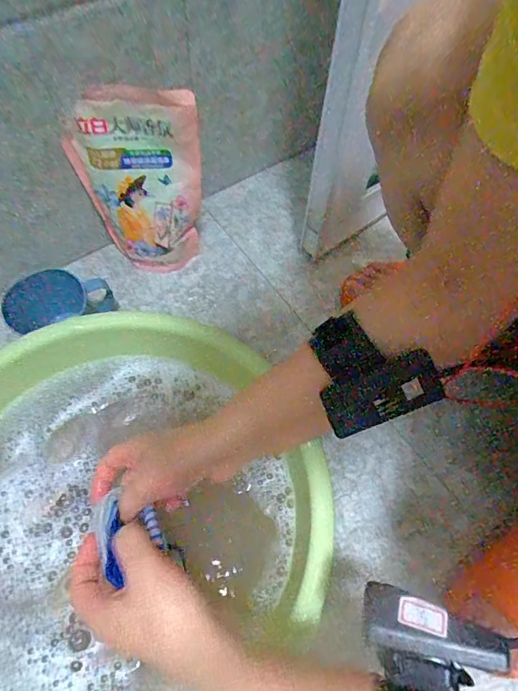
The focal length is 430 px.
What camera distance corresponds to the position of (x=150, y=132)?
1.487ft

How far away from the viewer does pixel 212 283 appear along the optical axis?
592 mm

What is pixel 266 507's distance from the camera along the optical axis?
391 millimetres

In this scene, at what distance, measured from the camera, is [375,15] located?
14.42 inches

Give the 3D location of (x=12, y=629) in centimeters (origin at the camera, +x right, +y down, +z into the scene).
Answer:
(-20.0, 23.0, 33.3)

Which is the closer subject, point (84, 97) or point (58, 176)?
point (84, 97)

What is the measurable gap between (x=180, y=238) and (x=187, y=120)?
0.142 metres

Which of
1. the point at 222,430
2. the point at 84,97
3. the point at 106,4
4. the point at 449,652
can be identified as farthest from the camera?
the point at 84,97

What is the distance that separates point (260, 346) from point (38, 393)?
0.260 meters

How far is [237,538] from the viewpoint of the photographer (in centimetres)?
38.1

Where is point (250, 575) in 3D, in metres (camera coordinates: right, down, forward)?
(-0.007, 0.201, 0.365)

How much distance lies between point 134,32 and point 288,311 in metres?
0.332

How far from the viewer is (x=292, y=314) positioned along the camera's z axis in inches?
22.79

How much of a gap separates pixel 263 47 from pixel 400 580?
0.607 meters

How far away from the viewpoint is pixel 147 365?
1.456ft

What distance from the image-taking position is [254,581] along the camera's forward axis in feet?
1.185

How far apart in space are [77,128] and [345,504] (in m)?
0.482

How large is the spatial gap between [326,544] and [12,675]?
264 mm

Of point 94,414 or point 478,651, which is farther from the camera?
point 94,414

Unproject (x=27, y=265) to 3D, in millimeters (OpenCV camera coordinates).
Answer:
(-305, -104, 572)

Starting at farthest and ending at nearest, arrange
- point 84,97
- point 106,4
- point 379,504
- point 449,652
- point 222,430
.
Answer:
point 379,504
point 84,97
point 106,4
point 222,430
point 449,652

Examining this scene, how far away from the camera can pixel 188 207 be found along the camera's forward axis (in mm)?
528

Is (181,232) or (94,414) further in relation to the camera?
(181,232)
